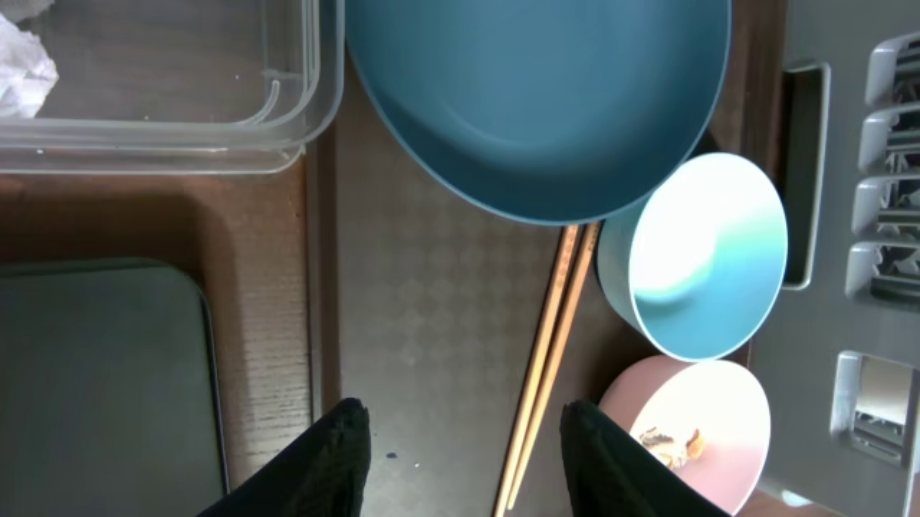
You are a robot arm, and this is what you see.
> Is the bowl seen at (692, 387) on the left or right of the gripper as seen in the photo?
right
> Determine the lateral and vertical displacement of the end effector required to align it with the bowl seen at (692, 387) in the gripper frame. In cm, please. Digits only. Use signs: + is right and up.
[15.2, -13.9]
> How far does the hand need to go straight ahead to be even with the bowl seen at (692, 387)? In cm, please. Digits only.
16.9
